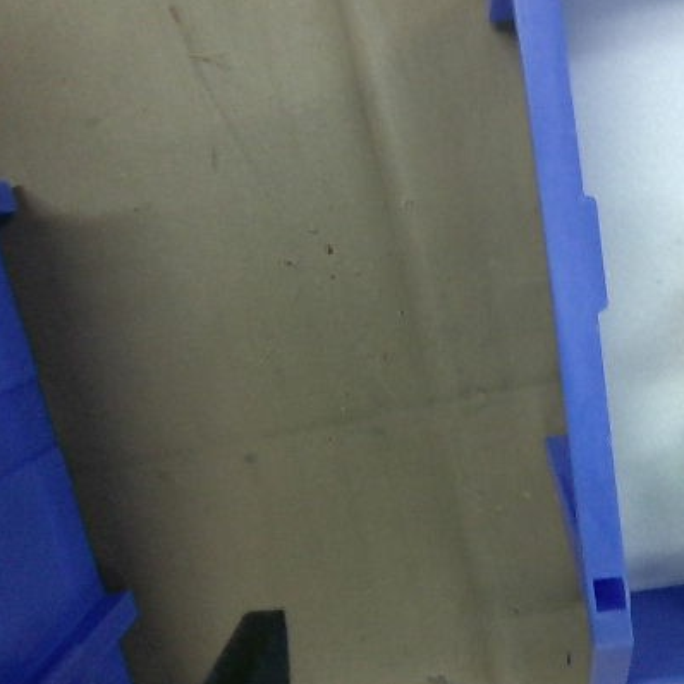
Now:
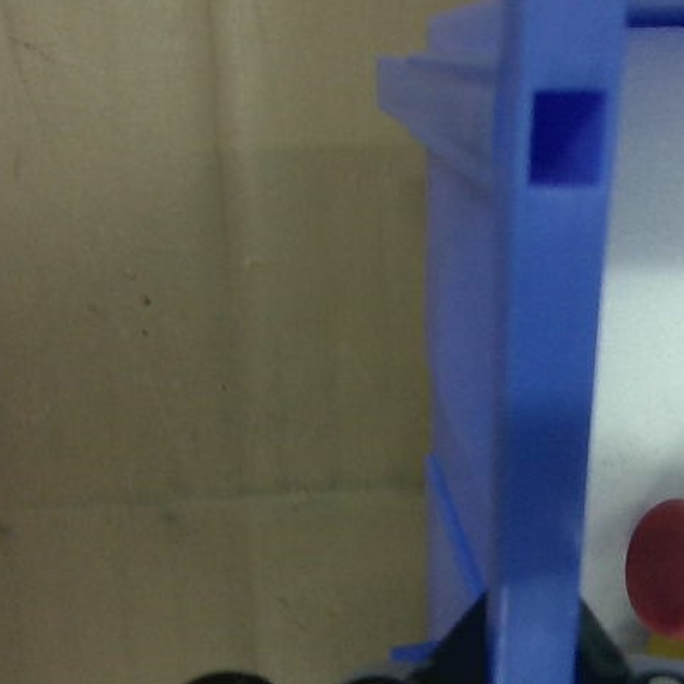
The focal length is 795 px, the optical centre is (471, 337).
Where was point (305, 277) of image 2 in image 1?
[452, 206]
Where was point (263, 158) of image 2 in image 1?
[402, 112]
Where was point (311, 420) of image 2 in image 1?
[478, 329]
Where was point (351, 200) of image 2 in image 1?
[480, 132]
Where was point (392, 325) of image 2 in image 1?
[533, 234]
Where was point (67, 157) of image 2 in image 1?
[249, 143]
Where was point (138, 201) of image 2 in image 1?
[309, 169]
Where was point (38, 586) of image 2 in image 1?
[283, 502]
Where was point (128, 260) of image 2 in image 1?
[309, 219]
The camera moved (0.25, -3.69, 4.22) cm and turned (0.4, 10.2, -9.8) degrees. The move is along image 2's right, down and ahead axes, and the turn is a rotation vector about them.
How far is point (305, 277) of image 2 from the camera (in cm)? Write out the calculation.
Match in image 1: (452, 206)
Lens distortion: small
Corrected for the turn = (452, 206) rotated by (-0.4, -10.2, 9.8) degrees = (332, 196)
Shift in y = 196 − 277 = -81 px
Pixels from centre = 196 − 337 = -141 px
Depth = (focal length × move down − pixels from centre × move ahead) ÷ shift = (795 × (-3.69) − (-141) × 4.22) ÷ (-81) = (-2933.55 − (-595.02)) ÷ (-81) = -2338.53 ÷ (-81) = 28.9 cm
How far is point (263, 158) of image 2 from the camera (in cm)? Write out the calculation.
Match in image 1: (402, 112)
Lens distortion: small
Corrected for the turn = (402, 112) rotated by (-0.4, -10.2, 9.8) degrees = (297, 91)
Shift in y = 91 − 158 = -67 px
Pixels from centre = 91 − 337 = -246 px
Depth = (focal length × move down − pixels from centre × move ahead) ÷ shift = (795 × (-3.69) − (-246) × 4.22) ÷ (-67) = (-2933.55 − (-1038.12)) ÷ (-67) = -1895.43 ÷ (-67) = 28.3 cm
